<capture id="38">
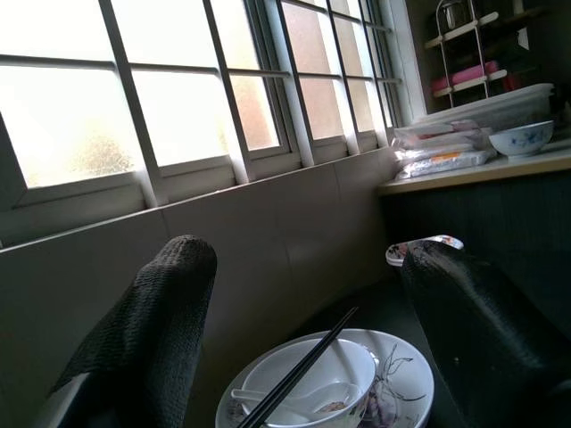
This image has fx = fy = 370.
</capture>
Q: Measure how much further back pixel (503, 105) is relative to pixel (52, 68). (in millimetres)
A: 419mm
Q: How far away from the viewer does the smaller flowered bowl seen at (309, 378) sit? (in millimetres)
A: 388mm
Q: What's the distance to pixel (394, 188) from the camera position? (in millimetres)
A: 818mm
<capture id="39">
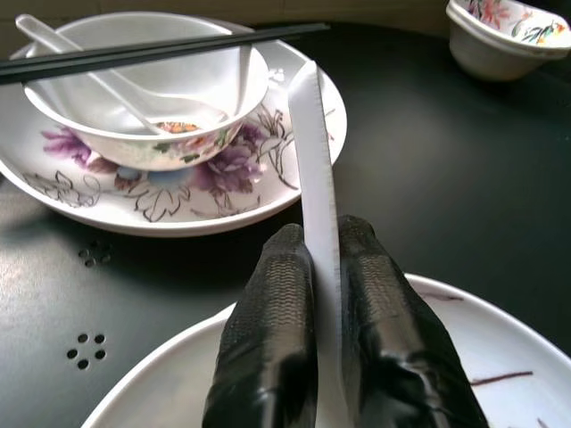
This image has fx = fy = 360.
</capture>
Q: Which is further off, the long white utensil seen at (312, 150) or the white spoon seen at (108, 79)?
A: the white spoon
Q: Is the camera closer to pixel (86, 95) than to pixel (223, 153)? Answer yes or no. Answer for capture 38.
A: yes
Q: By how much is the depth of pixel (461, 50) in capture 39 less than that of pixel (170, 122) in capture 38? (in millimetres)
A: 191mm
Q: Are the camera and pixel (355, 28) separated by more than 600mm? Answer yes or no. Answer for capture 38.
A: yes
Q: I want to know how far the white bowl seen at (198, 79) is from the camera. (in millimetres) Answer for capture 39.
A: 245mm
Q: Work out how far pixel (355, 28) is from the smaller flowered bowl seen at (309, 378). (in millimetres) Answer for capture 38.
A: 969mm
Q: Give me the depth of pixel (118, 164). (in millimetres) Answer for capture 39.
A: 219mm
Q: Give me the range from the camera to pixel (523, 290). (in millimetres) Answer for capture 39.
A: 215mm
